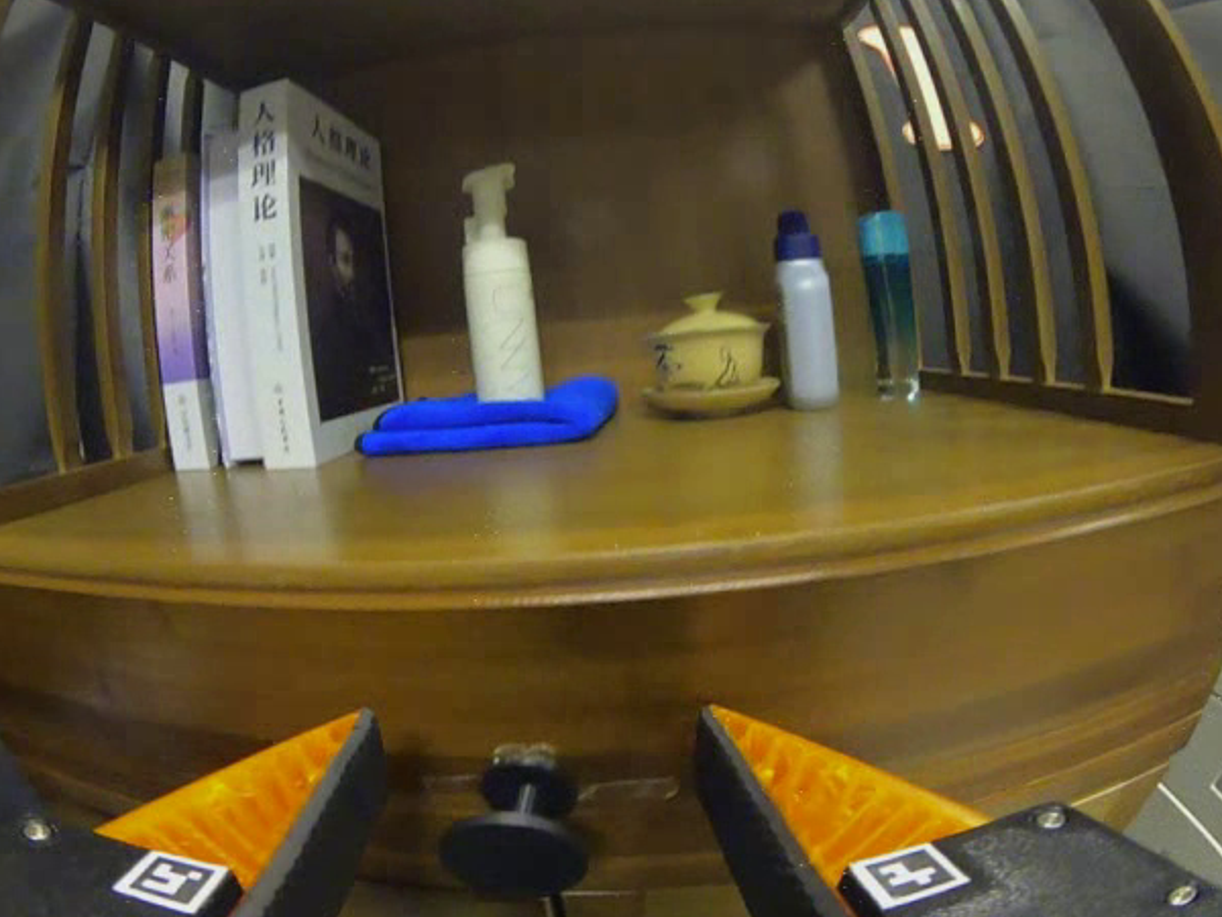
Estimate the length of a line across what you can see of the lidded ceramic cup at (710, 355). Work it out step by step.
Real size ≈ 6.9 cm
Opposite edges: (652, 355), (766, 355)
Apparent size = 766 - 652 = 114 px
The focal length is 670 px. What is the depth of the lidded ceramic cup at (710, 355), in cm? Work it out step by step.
Distance = focal length × real size / apparent size = 670 × 6.9 / 114 = 40.6 cm
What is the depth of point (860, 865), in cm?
6.8
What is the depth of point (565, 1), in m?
0.398
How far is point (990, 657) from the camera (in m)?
0.144
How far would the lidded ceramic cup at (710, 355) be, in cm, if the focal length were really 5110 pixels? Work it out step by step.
Distance = focal length × real size / apparent size = 5110 × 6.9 / 114 = 309.3 cm
